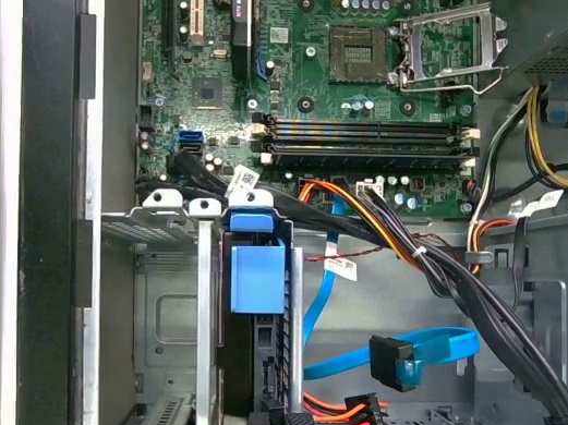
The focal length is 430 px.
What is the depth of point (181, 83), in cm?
30.9
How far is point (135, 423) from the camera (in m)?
0.296
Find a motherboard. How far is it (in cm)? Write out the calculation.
Position in the image: (278, 87)
Edges: (139, 109), (473, 109)
Size in pixels = 473 - 139 = 334 px
True size ≈ 24.2 cm
Distance = focal length * true size / size in pixels = 430 * 24.2 / 334 = 31.2 cm
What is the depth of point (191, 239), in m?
0.291
